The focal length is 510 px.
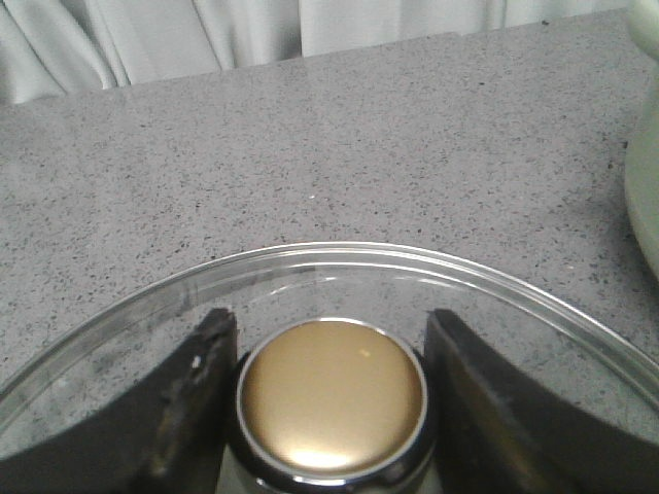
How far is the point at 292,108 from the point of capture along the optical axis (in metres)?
0.380

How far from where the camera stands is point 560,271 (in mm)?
231

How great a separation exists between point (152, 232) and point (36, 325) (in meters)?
0.073

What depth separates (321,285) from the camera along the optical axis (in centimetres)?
23.8

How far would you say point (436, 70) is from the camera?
40.6 cm

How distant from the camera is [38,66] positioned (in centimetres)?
41.8

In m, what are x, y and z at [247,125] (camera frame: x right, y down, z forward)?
(-0.059, -0.073, 0.366)

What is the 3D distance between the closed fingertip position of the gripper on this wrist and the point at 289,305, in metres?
0.115

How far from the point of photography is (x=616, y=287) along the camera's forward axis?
0.220 metres

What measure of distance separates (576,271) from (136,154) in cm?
27.9

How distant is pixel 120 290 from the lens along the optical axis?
0.815ft

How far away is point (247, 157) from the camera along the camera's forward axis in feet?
1.087

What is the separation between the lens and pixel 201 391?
0.084 meters

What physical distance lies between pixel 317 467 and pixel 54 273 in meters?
0.250

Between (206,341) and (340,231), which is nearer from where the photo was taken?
(206,341)

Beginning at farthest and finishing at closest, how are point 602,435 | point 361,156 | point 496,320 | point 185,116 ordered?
point 185,116
point 361,156
point 496,320
point 602,435

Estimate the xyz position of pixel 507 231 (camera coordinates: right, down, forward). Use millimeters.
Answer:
(89, 2, 255)

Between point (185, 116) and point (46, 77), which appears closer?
point (185, 116)

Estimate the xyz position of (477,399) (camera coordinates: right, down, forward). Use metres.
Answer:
(0.022, 0.026, 0.078)

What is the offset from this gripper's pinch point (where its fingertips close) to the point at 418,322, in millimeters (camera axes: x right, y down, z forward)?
(38, 8, 100)

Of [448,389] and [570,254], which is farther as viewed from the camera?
[570,254]

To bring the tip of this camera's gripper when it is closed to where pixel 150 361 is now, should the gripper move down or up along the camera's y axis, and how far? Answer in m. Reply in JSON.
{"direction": "down", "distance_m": 0.023}

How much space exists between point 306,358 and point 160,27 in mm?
391

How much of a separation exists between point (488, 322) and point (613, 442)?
153 millimetres

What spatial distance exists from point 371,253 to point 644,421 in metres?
0.123

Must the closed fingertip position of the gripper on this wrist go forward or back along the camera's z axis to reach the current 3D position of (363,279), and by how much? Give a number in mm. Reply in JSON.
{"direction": "forward", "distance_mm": 122}

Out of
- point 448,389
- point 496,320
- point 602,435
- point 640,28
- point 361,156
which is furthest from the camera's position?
point 361,156
